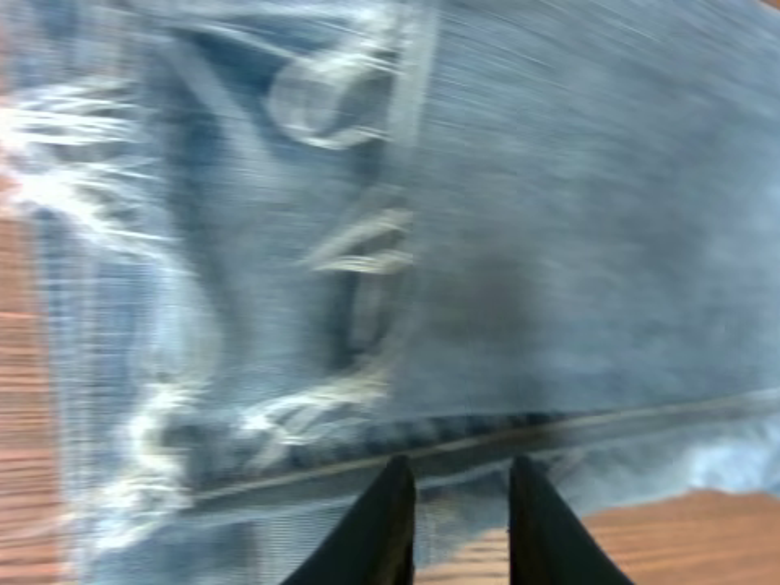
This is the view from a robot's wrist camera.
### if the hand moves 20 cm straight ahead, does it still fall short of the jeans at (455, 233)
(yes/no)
no

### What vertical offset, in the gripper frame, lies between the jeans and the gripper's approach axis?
Shift 1.3 cm up to line up.

